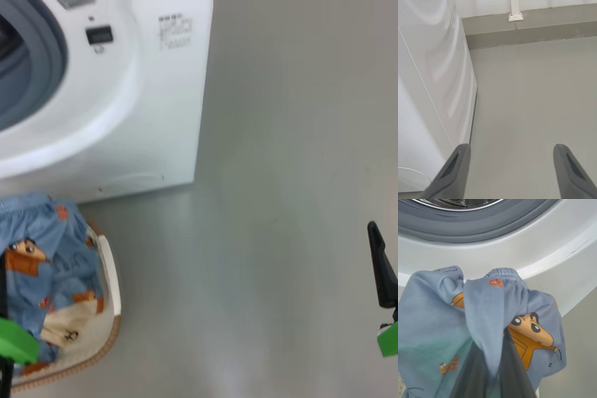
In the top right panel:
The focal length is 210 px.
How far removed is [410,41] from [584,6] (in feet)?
3.36

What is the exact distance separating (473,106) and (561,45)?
1.679 ft

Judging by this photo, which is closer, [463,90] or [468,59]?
[463,90]

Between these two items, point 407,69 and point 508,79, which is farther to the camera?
point 508,79

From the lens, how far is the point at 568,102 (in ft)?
2.16

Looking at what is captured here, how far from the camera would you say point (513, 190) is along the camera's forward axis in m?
0.46

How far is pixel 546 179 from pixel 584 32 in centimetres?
73.8

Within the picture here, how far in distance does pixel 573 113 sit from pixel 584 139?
98mm

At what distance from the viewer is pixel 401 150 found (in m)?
0.37

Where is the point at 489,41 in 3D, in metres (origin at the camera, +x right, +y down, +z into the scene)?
(-0.036, -0.264, 0.991)

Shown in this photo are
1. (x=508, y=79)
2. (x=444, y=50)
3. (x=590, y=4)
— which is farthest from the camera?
(x=590, y=4)

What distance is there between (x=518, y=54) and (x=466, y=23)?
0.33 meters

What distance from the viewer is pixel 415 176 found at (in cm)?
42.9

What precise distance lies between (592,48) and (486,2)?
0.55 metres

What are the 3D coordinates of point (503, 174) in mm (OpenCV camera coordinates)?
(14, 180, 498)

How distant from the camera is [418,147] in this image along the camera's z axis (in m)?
0.36

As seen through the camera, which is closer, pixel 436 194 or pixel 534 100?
pixel 436 194

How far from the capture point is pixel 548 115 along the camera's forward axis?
2.055ft

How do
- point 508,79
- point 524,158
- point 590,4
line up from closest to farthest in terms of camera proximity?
point 524,158, point 508,79, point 590,4

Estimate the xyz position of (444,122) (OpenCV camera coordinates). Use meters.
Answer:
(-0.100, 0.044, 0.400)

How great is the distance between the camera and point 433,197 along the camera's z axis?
0.07m

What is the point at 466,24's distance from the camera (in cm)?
106.8

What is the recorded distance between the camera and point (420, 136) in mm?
340
